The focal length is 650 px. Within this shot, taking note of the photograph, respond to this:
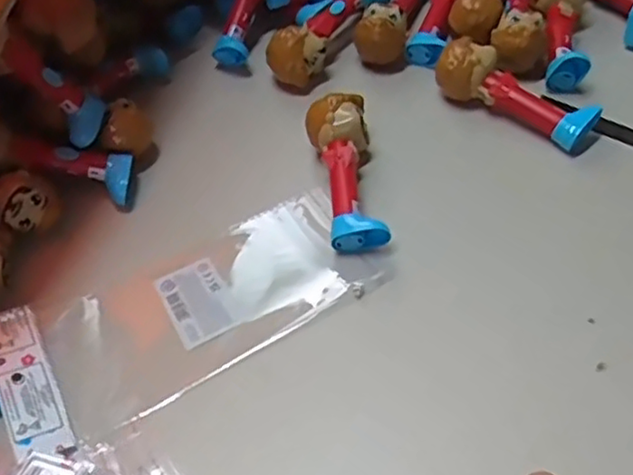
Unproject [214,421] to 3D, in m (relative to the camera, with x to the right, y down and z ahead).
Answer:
(-0.058, 0.105, 0.371)

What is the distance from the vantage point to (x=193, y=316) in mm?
411

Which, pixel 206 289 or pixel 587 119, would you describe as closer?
pixel 206 289

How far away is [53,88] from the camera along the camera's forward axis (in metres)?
0.437

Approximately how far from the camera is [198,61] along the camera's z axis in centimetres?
56.4

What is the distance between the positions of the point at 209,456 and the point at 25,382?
0.373 ft

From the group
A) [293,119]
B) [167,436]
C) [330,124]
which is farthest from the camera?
[293,119]

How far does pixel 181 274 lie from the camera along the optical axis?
0.431 m

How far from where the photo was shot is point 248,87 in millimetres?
551

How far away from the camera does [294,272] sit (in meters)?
0.427

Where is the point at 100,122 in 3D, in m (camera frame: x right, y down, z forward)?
(-0.154, -0.082, 0.465)

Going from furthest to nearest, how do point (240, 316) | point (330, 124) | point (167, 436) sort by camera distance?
point (330, 124), point (240, 316), point (167, 436)

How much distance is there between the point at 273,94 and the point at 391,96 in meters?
0.098

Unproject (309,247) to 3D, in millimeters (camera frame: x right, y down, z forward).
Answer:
(-5, 6, 437)

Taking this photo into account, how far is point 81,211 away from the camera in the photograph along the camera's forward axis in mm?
465

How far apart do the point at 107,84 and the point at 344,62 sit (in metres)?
0.196

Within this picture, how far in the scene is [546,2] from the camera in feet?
1.783

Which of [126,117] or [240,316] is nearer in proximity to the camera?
[240,316]

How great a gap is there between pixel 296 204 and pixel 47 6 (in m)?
0.209

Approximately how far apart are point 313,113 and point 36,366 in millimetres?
247

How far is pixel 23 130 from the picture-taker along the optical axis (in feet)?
1.490

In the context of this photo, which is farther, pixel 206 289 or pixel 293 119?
pixel 293 119

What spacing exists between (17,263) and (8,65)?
12.8 centimetres
